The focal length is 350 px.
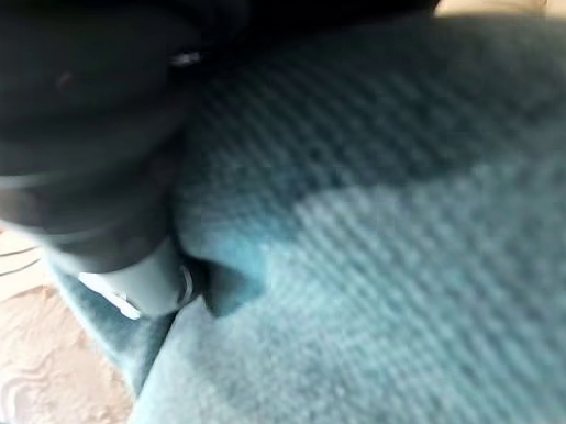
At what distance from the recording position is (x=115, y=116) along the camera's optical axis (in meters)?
0.055

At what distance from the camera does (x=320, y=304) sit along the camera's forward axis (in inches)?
2.36

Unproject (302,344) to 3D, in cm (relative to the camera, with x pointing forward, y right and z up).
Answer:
(6.4, 0.4, -2.5)

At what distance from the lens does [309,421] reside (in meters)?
0.062

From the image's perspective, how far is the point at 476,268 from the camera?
0.050 metres

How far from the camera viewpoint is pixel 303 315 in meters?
0.063

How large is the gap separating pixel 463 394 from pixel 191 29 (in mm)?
68

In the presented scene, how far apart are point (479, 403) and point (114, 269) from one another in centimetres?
6.8

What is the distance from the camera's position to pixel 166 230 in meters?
0.073

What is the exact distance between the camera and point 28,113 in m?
0.049

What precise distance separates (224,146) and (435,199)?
3.6cm

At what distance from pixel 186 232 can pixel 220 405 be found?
0.037 m

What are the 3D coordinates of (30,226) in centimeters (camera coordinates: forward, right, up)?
(6.0, -4.6, -0.3)

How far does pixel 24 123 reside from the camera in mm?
50

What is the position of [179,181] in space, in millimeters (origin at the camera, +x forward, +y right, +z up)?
(69, -21, 6)

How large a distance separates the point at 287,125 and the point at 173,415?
0.216 ft

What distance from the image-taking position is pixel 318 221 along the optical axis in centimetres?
5.7
